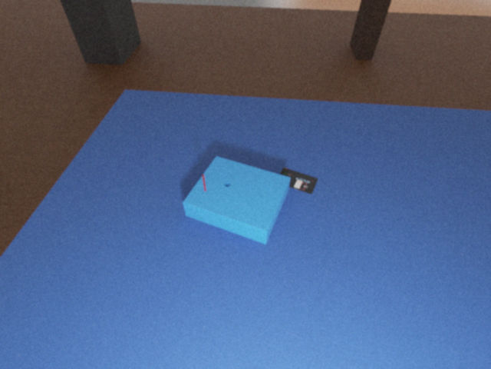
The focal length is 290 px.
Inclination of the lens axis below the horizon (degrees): 47
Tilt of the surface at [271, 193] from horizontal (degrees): 0
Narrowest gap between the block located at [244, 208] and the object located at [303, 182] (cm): 1.3
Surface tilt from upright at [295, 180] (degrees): 90
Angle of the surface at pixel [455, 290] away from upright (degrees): 90
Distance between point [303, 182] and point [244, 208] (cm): 17.8
